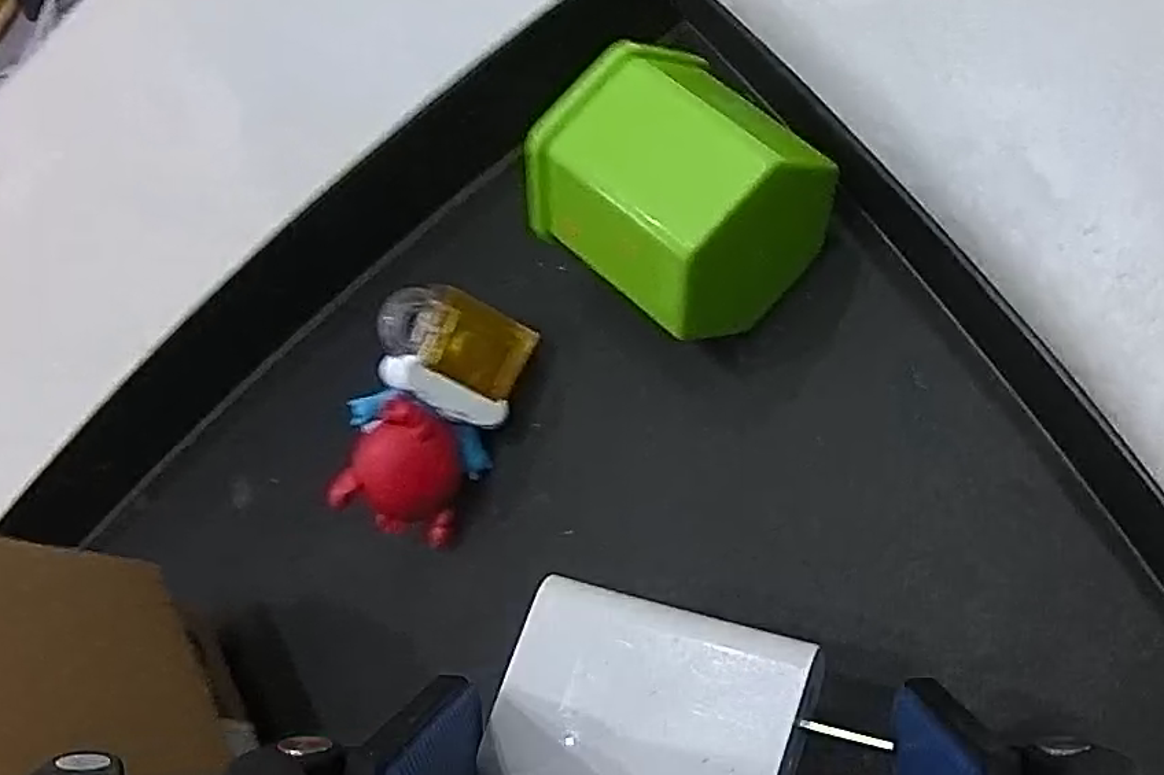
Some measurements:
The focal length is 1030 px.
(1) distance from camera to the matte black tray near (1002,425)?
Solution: The distance between the camera and the matte black tray near (1002,425) comes out to 20.4 centimeters.
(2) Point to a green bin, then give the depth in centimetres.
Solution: (680,209), 19.9 centimeters
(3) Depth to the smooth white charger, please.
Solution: The distance from the camera to the smooth white charger is 12.8 centimeters.
